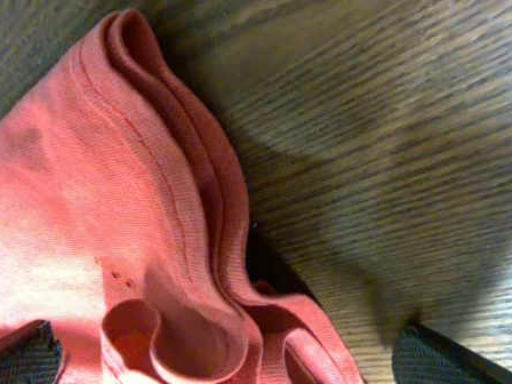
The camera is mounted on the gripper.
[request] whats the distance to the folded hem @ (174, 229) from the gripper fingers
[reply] ~3.2 cm
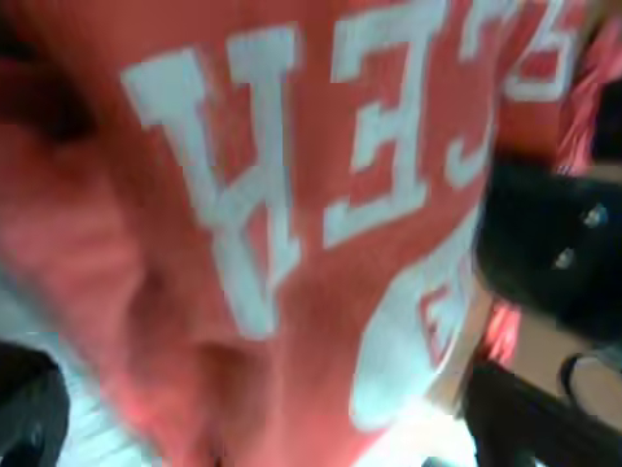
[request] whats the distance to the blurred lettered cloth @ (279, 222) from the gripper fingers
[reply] ~3.7 cm
